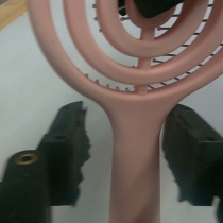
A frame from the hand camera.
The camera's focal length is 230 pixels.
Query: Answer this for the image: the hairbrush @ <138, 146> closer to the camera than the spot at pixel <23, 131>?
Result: Yes
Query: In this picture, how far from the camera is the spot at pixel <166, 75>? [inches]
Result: Approximately 3 in
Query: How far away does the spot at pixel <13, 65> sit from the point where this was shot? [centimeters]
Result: Approximately 31 cm
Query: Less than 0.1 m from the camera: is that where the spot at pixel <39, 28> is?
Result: Yes
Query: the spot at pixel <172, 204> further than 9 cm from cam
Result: Yes
